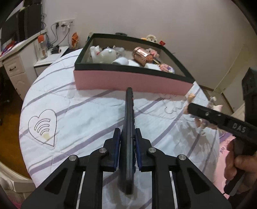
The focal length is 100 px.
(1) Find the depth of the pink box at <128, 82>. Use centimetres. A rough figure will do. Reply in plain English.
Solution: From where the picture was taken, the pink box at <128, 82> is about 19cm away.
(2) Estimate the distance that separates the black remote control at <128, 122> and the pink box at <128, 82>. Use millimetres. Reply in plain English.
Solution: Going straight from the black remote control at <128, 122> to the pink box at <128, 82> covers 97mm.
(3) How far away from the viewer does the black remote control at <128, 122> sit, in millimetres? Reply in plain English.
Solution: In camera coordinates, the black remote control at <128, 122> has a depth of 116mm.
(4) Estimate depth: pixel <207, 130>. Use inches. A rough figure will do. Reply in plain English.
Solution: Looking through the camera, pixel <207, 130> is about 7in away.
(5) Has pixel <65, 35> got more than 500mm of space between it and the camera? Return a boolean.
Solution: true
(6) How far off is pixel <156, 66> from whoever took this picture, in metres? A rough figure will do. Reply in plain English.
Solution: Pixel <156, 66> is at a depth of 0.25m.
